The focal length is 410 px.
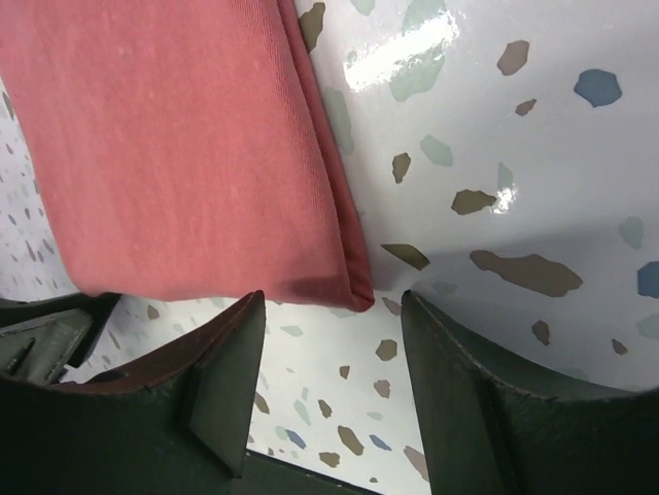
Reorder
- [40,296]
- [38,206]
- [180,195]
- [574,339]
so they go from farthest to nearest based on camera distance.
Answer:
[40,296] → [38,206] → [180,195] → [574,339]

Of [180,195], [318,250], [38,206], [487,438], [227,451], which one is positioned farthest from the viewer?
[38,206]

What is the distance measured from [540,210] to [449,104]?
3.9 centimetres

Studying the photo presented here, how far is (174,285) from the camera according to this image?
0.20m

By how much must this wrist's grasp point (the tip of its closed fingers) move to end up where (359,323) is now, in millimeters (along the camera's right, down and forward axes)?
(11, 11, 22)

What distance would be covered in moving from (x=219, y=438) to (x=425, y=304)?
2.80 inches

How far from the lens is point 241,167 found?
15.0cm

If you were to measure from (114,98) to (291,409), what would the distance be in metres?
0.18

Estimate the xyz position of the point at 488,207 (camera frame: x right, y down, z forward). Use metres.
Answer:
(0.044, -0.014, 0.119)

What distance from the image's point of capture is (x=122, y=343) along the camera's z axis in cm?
37.1

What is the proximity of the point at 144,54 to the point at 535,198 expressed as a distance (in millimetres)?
154

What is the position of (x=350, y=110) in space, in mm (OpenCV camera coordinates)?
(4, -47, 133)

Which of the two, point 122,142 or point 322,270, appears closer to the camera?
point 322,270

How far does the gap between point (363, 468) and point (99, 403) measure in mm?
200

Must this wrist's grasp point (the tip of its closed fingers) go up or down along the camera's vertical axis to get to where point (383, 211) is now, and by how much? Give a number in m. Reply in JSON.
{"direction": "up", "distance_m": 0.032}

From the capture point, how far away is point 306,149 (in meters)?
0.13

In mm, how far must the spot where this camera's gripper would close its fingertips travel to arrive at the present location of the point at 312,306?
38

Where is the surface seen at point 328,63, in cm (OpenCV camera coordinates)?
(-0.3, -6.1, 13.0)

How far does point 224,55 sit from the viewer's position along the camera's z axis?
0.13 metres

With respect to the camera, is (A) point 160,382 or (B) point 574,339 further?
(B) point 574,339

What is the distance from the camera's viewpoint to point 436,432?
0.338ft

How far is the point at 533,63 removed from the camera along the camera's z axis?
0.10 metres

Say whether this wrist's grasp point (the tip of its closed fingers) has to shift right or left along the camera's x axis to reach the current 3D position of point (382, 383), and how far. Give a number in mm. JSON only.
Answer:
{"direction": "right", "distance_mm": 21}

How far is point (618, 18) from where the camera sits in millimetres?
86

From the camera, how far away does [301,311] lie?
0.631 ft

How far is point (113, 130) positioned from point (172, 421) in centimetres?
17.0

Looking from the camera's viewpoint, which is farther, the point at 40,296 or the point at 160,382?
the point at 40,296
